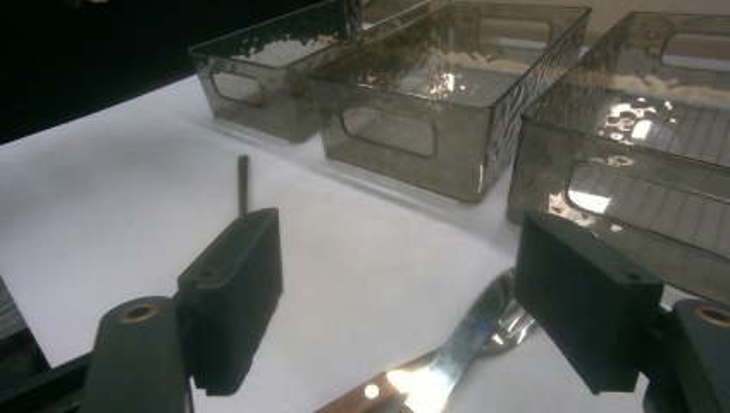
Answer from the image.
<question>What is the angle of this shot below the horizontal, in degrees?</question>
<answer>39 degrees</answer>
